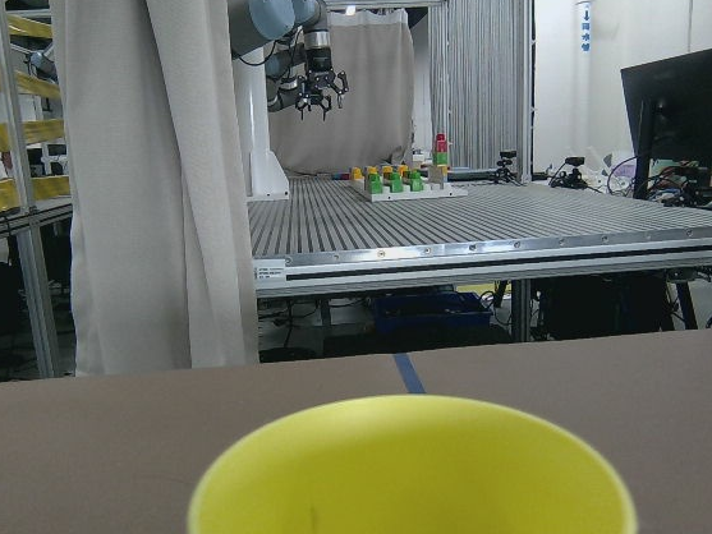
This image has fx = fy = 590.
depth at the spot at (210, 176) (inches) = 33.8
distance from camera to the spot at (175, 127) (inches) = 33.2
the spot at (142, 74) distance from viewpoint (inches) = 34.3
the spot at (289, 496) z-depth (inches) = 7.0
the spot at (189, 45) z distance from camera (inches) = 33.2
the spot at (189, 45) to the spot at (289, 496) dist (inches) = 31.3
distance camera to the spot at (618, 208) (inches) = 53.1
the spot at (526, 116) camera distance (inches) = 85.6
